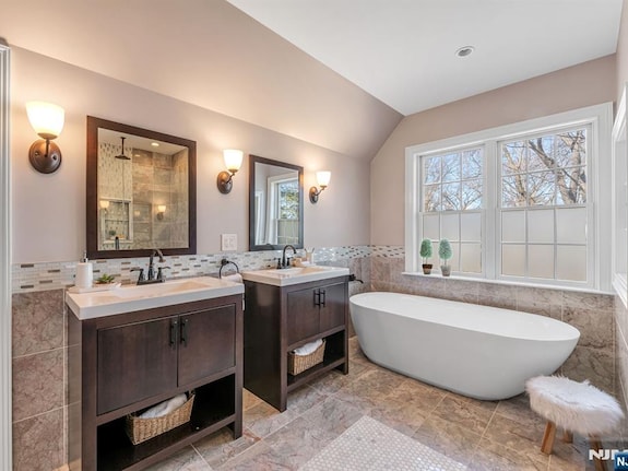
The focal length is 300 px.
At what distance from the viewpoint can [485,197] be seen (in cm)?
315

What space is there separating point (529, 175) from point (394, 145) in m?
1.44

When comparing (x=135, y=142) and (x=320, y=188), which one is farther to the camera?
(x=320, y=188)

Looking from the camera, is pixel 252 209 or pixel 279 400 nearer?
pixel 279 400

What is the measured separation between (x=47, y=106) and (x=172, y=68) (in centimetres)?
78

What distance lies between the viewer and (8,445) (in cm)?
148

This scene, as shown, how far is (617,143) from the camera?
2217mm

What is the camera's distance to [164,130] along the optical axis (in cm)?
209

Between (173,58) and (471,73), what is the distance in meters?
2.48

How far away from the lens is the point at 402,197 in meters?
3.68

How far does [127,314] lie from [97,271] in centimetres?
54

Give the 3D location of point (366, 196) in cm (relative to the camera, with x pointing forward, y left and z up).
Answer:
(391, -68, 52)

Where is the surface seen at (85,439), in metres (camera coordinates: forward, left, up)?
(1.38, 1.08, -0.97)

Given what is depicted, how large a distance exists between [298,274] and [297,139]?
1473 millimetres

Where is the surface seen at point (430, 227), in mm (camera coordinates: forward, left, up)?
(3601, -1396, 91)

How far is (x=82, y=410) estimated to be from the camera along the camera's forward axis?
1.35 metres

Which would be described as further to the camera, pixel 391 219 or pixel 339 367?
pixel 391 219

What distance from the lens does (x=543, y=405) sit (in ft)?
5.87

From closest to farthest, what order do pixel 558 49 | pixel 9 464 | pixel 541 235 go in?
pixel 9 464
pixel 558 49
pixel 541 235

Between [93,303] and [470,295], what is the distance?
3182mm

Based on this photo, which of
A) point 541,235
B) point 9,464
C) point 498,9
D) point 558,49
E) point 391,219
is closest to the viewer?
point 9,464

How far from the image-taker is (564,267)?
277 centimetres

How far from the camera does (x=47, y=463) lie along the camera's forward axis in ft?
5.28
